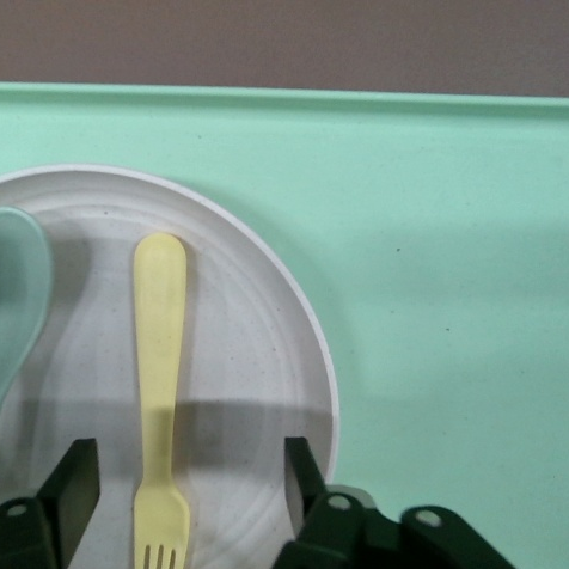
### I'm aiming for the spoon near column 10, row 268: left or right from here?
left

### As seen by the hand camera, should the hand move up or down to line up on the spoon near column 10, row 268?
up

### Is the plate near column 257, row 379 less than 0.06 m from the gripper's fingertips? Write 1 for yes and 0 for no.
1

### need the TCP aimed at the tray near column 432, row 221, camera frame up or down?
up

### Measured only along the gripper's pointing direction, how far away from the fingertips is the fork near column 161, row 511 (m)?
0.031 m

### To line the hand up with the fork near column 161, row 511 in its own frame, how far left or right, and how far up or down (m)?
0.015 m to the left and 0.040 m down

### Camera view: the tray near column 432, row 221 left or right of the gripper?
right

